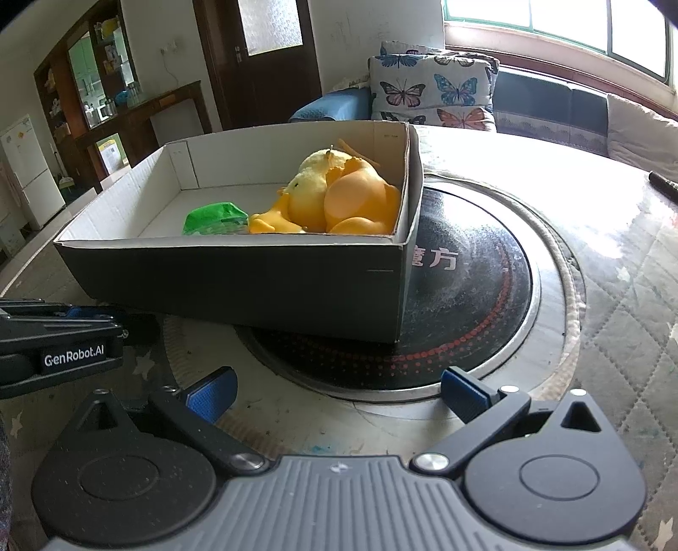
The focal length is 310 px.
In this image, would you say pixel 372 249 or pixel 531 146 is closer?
pixel 372 249

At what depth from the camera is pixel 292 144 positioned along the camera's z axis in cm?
28.6

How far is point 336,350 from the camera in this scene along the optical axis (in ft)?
0.585

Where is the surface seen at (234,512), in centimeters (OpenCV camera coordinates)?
(-1.7, 3.7, 4.2)

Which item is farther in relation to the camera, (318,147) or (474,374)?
(318,147)

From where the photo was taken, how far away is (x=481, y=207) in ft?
0.872

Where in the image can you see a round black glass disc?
(473, 287)

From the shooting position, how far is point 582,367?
0.140 m

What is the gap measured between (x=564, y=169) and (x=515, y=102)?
1420 mm

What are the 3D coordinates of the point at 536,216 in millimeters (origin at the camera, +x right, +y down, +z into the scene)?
(185, -73, 248)

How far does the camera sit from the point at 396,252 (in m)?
0.128

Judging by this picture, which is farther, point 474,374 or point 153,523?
point 474,374

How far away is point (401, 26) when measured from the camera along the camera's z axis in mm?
1275

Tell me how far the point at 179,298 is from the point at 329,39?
1975mm

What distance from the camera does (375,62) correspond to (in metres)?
1.239

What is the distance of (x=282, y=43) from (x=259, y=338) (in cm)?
248.4

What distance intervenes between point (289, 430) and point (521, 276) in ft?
0.604

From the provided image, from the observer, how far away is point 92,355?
0.093m
